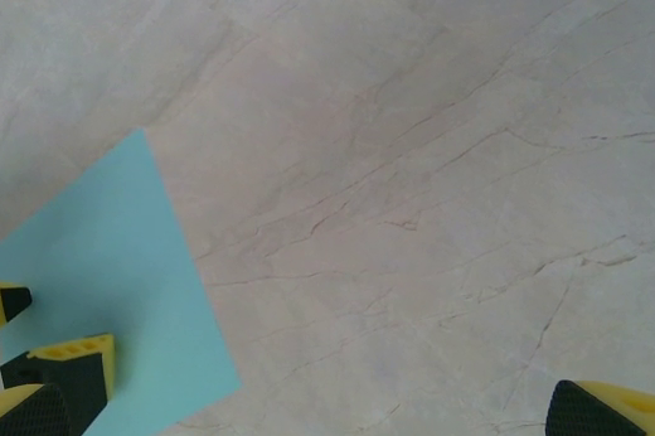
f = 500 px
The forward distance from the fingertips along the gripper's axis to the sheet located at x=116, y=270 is 21.8cm.
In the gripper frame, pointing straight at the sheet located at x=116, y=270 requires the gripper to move down.
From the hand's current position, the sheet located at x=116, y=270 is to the left.
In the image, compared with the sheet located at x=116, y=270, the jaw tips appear lower.
